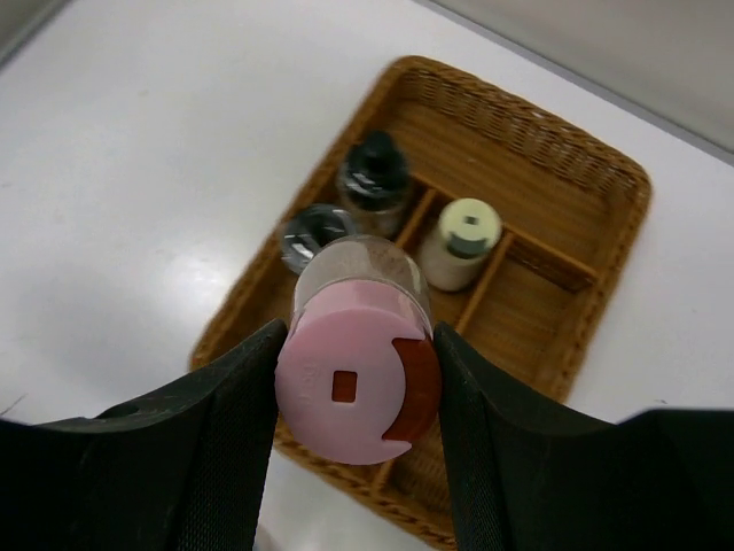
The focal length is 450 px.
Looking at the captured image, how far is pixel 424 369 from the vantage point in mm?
121

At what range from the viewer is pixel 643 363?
17.59 inches

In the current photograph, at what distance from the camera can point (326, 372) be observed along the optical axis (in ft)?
0.394

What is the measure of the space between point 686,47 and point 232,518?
22.72 inches

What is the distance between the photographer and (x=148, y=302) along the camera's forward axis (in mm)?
450

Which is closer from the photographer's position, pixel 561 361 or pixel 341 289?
pixel 341 289

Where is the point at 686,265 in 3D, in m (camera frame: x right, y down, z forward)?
(0.331, -0.007, 0.477)

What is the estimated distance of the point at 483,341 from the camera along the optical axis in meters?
0.440

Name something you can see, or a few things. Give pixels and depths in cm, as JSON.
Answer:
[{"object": "wicker tray", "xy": [528, 121], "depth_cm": 46.1}]

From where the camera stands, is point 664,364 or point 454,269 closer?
point 454,269

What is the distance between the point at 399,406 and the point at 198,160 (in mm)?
451

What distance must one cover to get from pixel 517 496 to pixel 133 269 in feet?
1.581

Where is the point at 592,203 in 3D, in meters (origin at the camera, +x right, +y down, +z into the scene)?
(0.231, -0.073, 0.480)

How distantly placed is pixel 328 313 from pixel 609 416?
0.415 metres

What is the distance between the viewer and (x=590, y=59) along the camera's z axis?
1.731ft

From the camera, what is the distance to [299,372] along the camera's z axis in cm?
12.0

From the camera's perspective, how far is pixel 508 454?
0.063 m

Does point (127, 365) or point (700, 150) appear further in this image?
point (700, 150)
